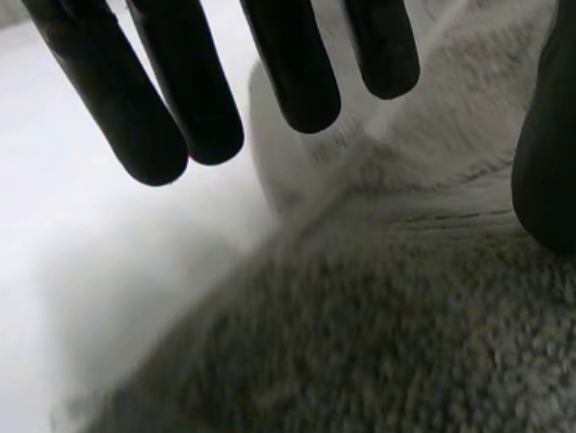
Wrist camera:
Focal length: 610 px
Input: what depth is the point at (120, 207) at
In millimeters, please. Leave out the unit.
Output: 276
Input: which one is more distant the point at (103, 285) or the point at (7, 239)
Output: point at (7, 239)
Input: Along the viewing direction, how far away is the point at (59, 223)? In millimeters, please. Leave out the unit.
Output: 279
